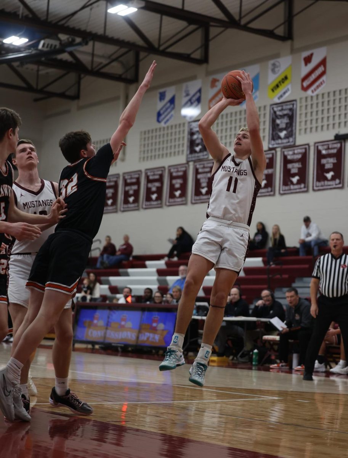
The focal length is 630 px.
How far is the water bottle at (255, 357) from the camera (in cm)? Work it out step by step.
Opposite edges: (255, 348), (255, 366)
Actual size ≈ 32.1 cm
Size in pixels = 366 - 348 = 18 px
Distance = focal length × actual size / size in pixels = 630 × 32.1 / 18 = 1123.5 cm
